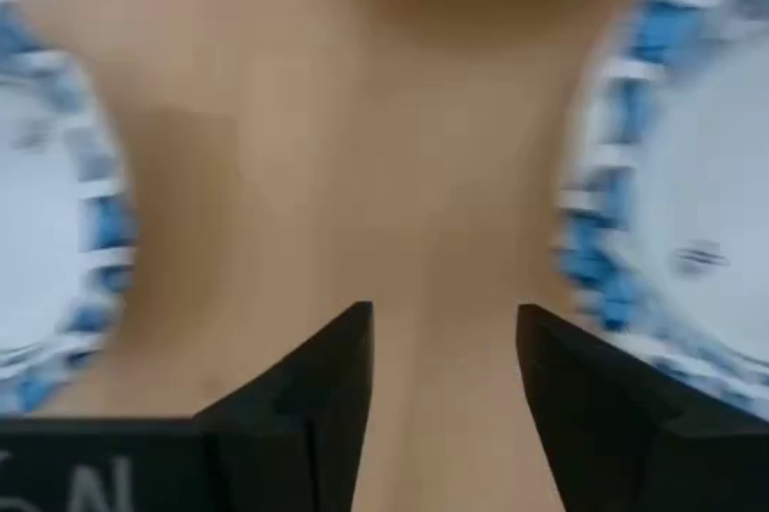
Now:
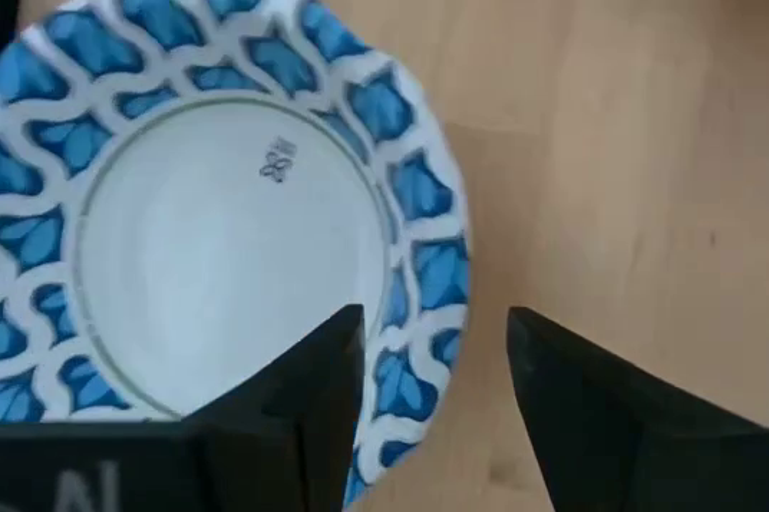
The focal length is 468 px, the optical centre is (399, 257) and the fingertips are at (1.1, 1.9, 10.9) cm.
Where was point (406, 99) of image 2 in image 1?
[67, 89]
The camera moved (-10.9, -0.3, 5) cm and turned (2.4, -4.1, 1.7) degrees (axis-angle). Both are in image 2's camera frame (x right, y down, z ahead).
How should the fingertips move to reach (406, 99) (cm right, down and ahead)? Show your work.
Match in image 1: (67, 89)
Lens distortion: small
Without the rotation = (67, 89) rotated by (-2.4, 4.1, -1.7) degrees = (115, 127)
Disparity in x = 115 - 406 = -291 px
Pixels from centre = 115 - 399 = -284 px
Depth = (focal length * move right - pixels from centre * move ahead) / disparity = (468 * (-10.9) - (-284) * 5) / (-291) = (-5101.2 - (-1420)) / (-291) = -3681.2 / (-291) = 12.7 cm
Right of the camera = (x - centre x) * depth / focal length = (406 - 399) * 12.7 / 468 = 0.2 cm
Down from the camera = (y - centre y) * depth / focal length = (99 - 257) * 12.7 / 468 = -4.3 cm
Offset = (right, down, depth) - fingertips = (0.2, -4.3, 12.7) - (1.1, 1.9, 10.9) = (-0.9, -6.2, 1.8) cm
Between the fingers? no
